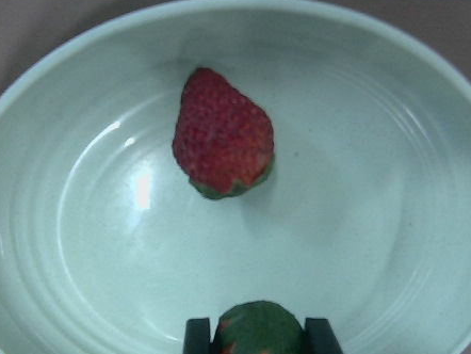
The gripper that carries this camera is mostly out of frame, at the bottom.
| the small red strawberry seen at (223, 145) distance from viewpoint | 14.1 cm. |
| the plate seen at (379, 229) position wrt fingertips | 4.7 cm to the right, 2.9 cm up, 3.8 cm forward. |
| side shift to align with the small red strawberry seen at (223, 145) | 1.1 cm to the left. |
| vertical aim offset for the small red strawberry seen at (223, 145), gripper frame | 6.3 cm up. |
